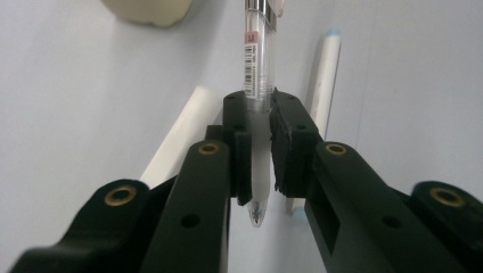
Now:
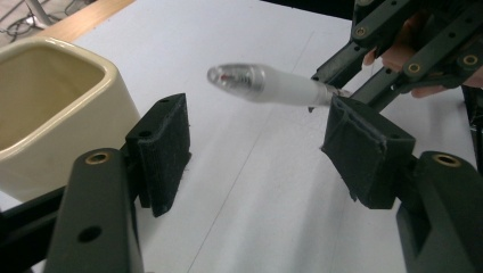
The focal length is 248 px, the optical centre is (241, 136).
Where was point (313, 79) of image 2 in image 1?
moved
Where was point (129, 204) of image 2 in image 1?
on the gripper
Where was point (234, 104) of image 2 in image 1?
out of view
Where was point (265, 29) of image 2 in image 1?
out of view
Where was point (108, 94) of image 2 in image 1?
out of view
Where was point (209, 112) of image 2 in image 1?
out of view
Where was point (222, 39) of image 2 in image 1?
out of view
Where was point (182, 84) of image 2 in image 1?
out of view
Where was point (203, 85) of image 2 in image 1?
out of view
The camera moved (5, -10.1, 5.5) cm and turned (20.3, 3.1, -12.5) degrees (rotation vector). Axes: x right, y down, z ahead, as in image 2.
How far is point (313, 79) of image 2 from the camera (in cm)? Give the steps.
Match in image 1: it moved, so can't triangulate
Depth ≈ 13.8 cm
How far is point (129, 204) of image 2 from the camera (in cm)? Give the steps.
Match in image 1: it moves with the camera, so can't triangulate
Depth ≈ 6.0 cm
